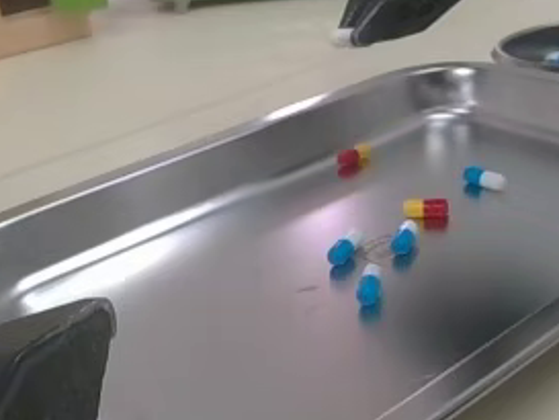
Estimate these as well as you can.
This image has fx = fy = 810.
**Which is closer to where the photo was taken from, pixel (7, 193) or pixel (168, 326)?**
The closer one is pixel (168, 326).

**Find the depth of pixel (312, 199). Measure in cm. Roughly is fine.**
The camera is 35cm from pixel (312, 199).

**Camera-wise, pixel (318, 113) or pixel (490, 380), which is closer?**
Pixel (490, 380) is closest.

**Which is nearest the camera out of pixel (549, 183) and pixel (132, 156)?**
Pixel (549, 183) is nearer.

